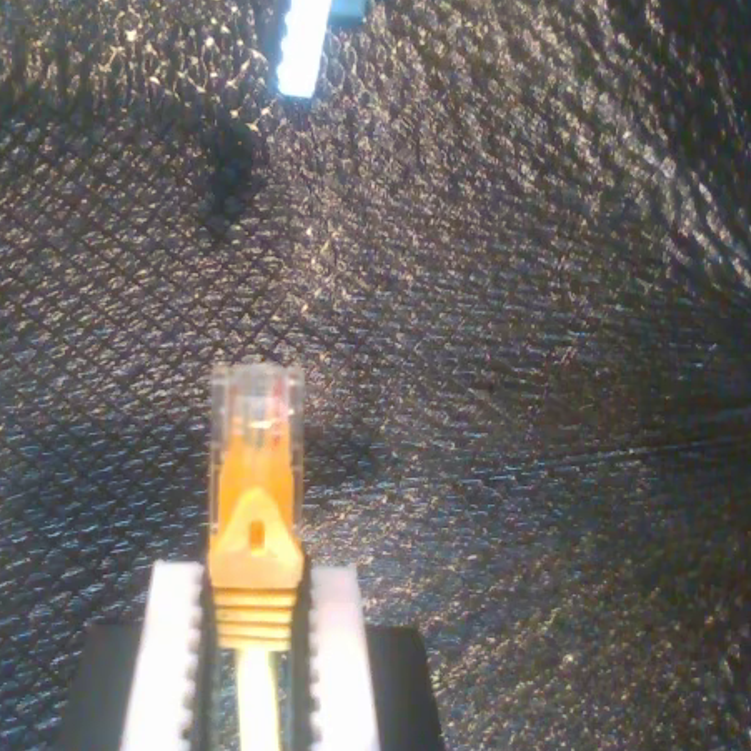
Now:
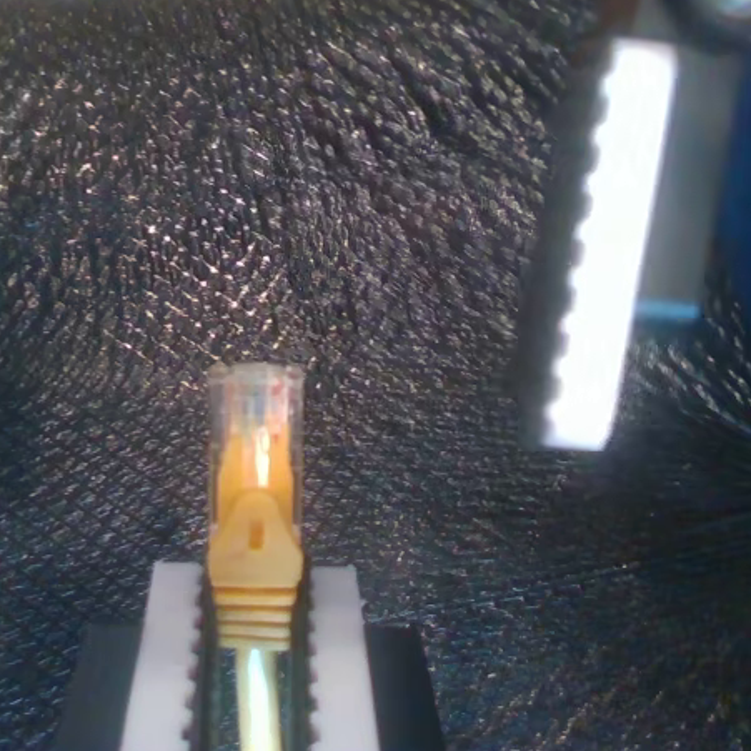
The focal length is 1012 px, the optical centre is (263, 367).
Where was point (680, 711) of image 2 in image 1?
[676, 610]
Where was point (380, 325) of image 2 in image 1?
[384, 167]
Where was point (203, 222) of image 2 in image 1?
[192, 33]
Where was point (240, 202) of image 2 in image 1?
[236, 13]
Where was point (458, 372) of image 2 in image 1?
[468, 225]
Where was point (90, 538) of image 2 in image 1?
[42, 380]
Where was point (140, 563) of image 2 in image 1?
[96, 411]
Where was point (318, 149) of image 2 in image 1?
out of view
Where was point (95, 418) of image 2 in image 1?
[55, 248]
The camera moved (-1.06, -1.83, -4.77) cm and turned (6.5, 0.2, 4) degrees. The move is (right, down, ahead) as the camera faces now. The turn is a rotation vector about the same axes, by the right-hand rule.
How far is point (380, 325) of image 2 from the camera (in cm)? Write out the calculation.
In image 1: (384, 167)
Lens distortion: small
Corrected for the turn = (384, 167) rotated by (-6.5, -0.2, -4) degrees = (368, 276)
Parallax in y = 276 - 325 = -49 px
Pixels from centre = 276 - 367 = -91 px
Depth = (focal length · move down - pixels from centre · move ahead) / parallax = (1012 · (-1.83) - (-91) · (-4.77)) / (-49) = (-1851.96 - 434.07) / (-49) = -2286.03 / (-49) = 46.7 cm
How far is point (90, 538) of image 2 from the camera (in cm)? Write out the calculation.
In image 1: (42, 380)
Lens distortion: small
Corrected for the turn = (42, 380) rotated by (-6.5, -0.2, -4) degrees = (42, 511)
Parallax in x = 42 - 90 = -48 px
Pixels from centre = 42 - 263 = -221 px
Depth = (focal length · move right - pixels from centre · move ahead) / parallax = (1012 · (-1.06) - (-221) · (-4.77)) / (-48) = (-1072.72 - 1054.17) / (-48) = -2126.89 / (-48) = 44.3 cm
